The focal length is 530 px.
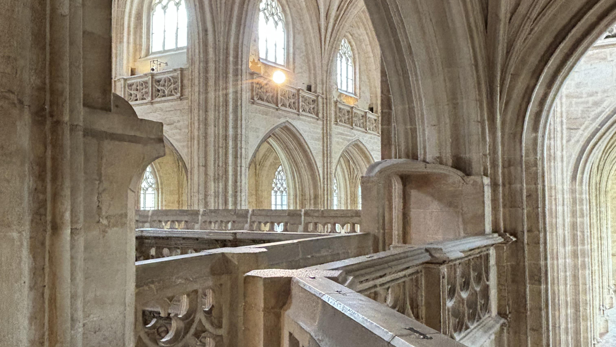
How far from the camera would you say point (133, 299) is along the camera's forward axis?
2219 mm

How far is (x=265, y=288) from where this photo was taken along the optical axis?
2416 mm

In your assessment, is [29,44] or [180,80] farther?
[180,80]

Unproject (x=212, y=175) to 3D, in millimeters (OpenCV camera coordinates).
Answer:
(-2231, 50, 12398)

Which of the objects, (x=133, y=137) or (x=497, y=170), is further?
(x=497, y=170)

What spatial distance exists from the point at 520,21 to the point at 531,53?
39 centimetres

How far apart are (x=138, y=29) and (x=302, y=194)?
6.56 m

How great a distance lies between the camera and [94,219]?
6.77 feet

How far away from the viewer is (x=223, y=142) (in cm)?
1249

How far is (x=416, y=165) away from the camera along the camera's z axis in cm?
556

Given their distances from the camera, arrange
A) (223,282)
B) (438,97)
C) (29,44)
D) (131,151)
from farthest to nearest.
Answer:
(438,97), (223,282), (131,151), (29,44)

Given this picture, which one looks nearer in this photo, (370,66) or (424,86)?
(424,86)

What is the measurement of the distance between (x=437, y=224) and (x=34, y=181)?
4685 millimetres

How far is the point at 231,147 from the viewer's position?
1254 cm

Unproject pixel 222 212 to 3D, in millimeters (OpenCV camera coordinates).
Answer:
(-1537, 694, 9500)

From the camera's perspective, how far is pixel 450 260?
12.3ft

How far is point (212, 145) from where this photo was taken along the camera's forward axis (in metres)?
12.4

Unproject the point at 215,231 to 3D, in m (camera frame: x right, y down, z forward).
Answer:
(-0.96, 0.60, 5.45)

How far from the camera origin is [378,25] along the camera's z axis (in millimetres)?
6086

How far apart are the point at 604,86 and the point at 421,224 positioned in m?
6.11

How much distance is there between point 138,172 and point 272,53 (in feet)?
43.1

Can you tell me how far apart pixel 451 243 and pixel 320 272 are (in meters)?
2.14

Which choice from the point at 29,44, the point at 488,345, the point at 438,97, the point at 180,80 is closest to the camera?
the point at 29,44
